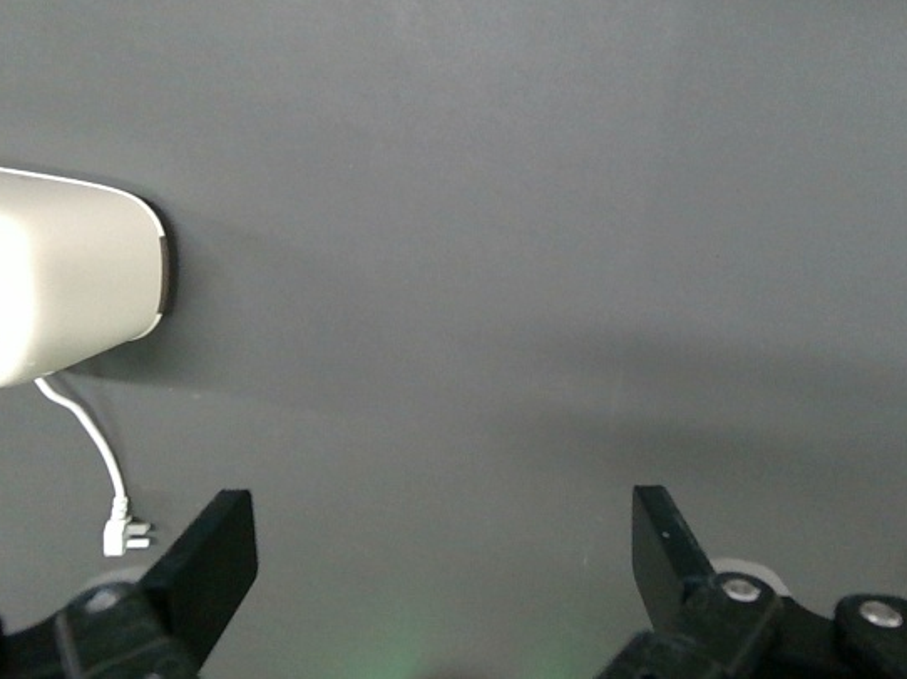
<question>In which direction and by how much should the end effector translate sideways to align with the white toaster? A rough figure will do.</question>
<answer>left 29 cm</answer>
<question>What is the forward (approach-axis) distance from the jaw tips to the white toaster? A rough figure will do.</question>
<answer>27 cm</answer>
